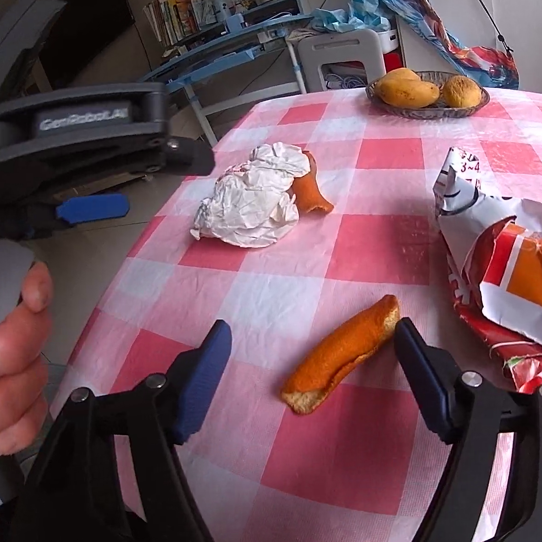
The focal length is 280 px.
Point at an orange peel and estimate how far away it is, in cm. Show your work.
Position in the image: (342, 354)
Opposite edges: (326, 335), (356, 367)
Size in pixels = √((356 - 326)² + (367 - 335)²) = 44 px
True size ≈ 1.8 cm
Distance = focal length × true size / size in pixels = 280 × 1.8 / 44 = 11.5 cm
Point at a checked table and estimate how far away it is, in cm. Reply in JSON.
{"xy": [358, 464], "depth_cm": 8.6}
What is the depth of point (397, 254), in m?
0.152
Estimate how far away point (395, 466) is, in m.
0.082
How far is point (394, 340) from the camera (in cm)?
11.8
